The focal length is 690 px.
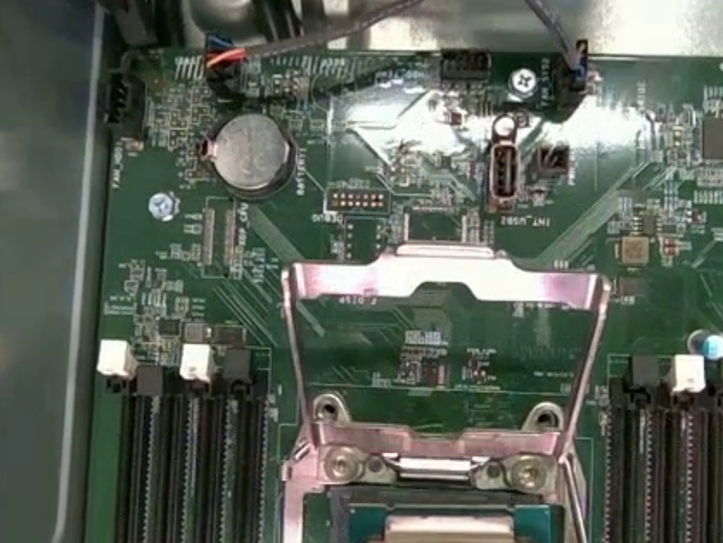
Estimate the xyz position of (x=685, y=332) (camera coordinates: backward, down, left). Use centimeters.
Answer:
(-16.9, 1.6, -8.3)

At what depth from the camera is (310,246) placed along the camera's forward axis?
181 mm

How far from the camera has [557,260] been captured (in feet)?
0.57

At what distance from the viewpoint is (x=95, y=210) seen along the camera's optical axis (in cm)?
18.6

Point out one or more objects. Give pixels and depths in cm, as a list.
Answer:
- cpu cover (438, 268): 12.2 cm

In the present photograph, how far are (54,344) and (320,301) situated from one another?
0.217ft

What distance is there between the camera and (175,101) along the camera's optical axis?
0.19 m

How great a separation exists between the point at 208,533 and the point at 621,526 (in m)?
0.10

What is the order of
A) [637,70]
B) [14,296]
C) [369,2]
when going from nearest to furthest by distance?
[14,296], [637,70], [369,2]

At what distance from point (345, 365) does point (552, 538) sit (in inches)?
2.56

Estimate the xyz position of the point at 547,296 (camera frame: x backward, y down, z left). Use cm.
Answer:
(-12.5, 0.5, -3.4)

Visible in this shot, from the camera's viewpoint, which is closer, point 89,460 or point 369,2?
point 89,460

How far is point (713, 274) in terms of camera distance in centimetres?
17.0

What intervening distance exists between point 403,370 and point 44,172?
0.10 metres

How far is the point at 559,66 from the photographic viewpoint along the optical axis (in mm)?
171

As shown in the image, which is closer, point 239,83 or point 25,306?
point 25,306

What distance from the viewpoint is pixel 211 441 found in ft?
0.58

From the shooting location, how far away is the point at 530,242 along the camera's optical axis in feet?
0.57
